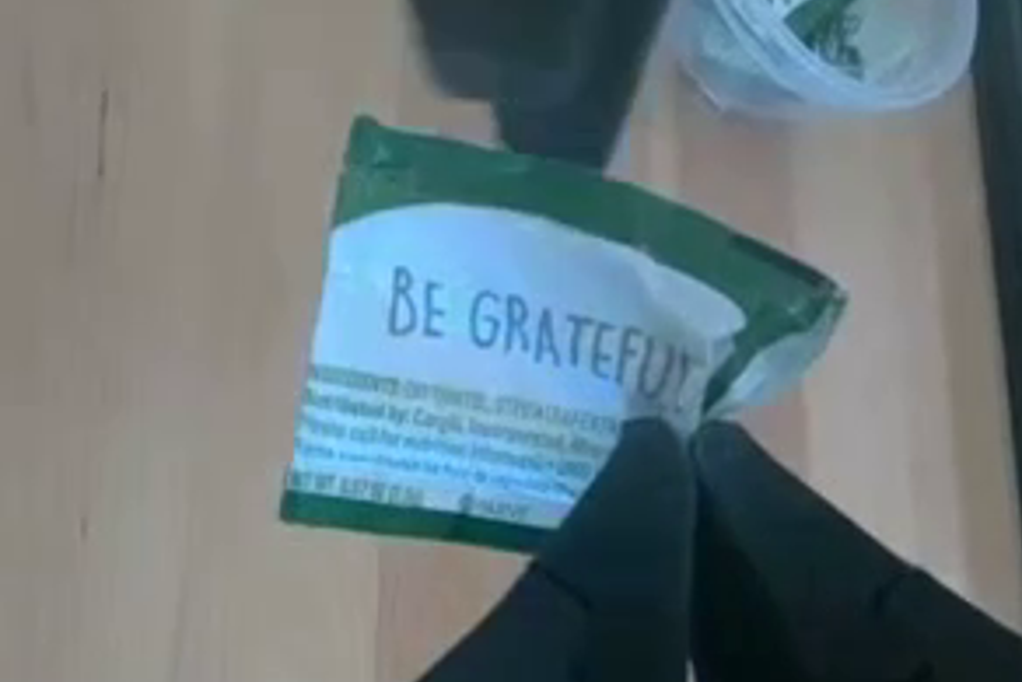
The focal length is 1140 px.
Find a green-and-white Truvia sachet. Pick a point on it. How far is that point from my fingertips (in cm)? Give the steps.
Where the fingertips would meet: at (655, 493), depth ≈ 10.9 cm
Green-and-white Truvia sachet: at (551, 309), depth ≈ 11.0 cm
Ahead = object depth - fingertip depth = 11.0 - 10.9 = 0.1 cm
Right of the fingertips ≈ -1.0 cm
Down from the fingertips ≈ -1.8 cm
Distance = √(ahead² + right² + down²) = √(0.1² + (-1.0)² + (-1.8)²) = 2.1 cm
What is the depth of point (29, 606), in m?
0.231
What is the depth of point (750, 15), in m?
0.321
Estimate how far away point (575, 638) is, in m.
0.067
